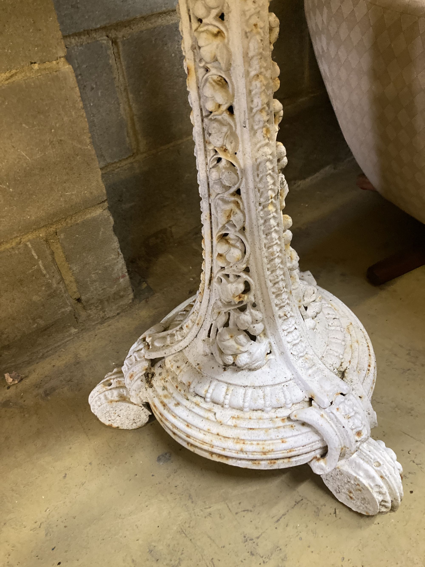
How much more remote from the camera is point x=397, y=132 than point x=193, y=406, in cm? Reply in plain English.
From the camera, point x=397, y=132 is more distant than point x=193, y=406 by 18.1 cm.
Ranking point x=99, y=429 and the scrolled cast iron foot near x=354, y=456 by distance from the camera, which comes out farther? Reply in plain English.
Measured from the camera, the farther of point x=99, y=429 and the scrolled cast iron foot near x=354, y=456 is point x=99, y=429.
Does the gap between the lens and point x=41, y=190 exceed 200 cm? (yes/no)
No
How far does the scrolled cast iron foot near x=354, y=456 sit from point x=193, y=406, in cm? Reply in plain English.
The 3D distance between point x=193, y=406 and the scrolled cast iron foot near x=354, y=456 comes to 21.6 cm.
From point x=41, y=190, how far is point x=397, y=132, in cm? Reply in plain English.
Taking depth into account, point x=41, y=190 and point x=397, y=132 are 55.9 cm apart.
